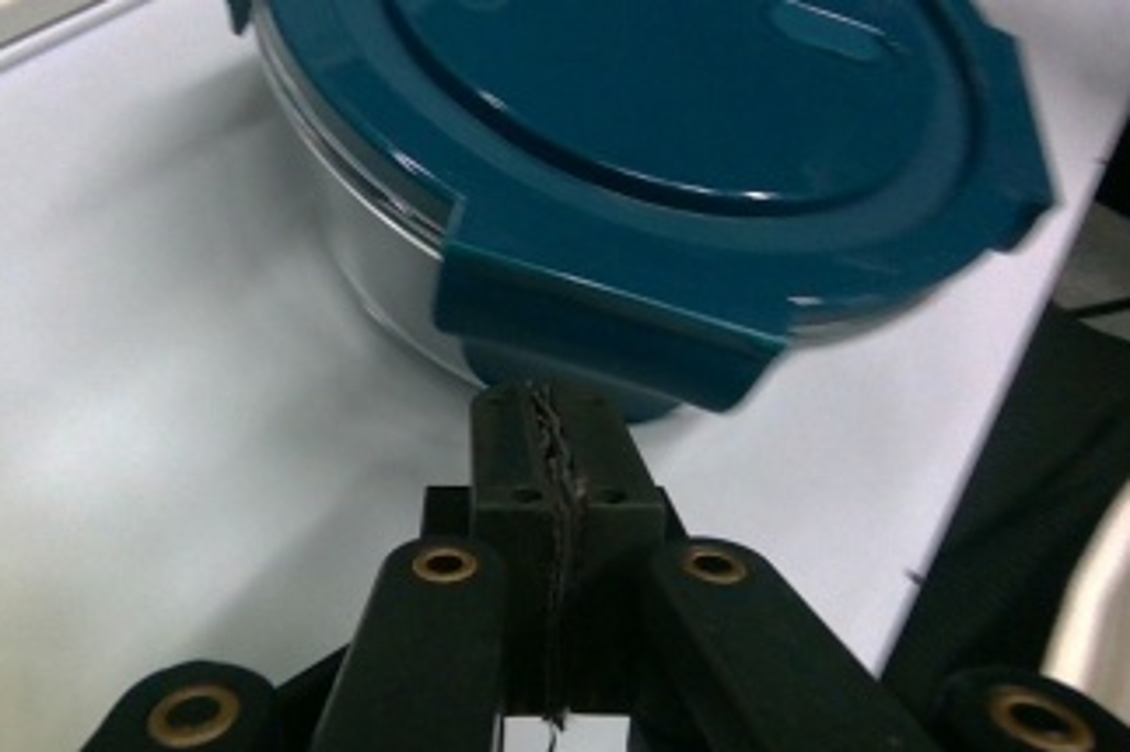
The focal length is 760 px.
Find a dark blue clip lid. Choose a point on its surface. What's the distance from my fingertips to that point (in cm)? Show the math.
Where the fingertips would meet: at (530, 470), depth ~ 11.4 cm
Dark blue clip lid: at (669, 159), depth ~ 11.7 cm
Forward = object depth - fingertip depth = 11.7 - 11.4 = 0.3 cm
Right of the fingertips ~ 2.2 cm
Down from the fingertips ~ -4.8 cm
Total distance = sqrt(forward**2 + right**2 + down**2) = sqrt(0.3**2 + 2.2**2 + (-4.8)**2) = 5.3 cm
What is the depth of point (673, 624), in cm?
6.7
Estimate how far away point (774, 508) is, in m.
0.172
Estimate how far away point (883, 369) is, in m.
0.199
